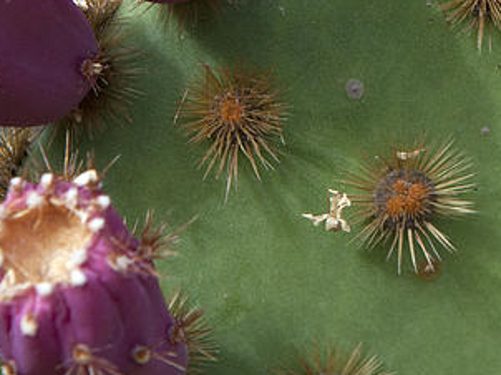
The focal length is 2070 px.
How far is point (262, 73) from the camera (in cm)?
42.1
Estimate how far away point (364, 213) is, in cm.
41.4
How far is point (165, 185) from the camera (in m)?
0.42
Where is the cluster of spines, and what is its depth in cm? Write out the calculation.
Location: (233, 121)
Edge pixels: (221, 72), (256, 178)
Apparent size = √((256 − 221)² + (178 − 72)²) = 112 px
Real size ≈ 2.2 cm
Distance from the camera = focal length × real size ÷ apparent size = 2070 × 2.2 ÷ 112 = 40.7 cm
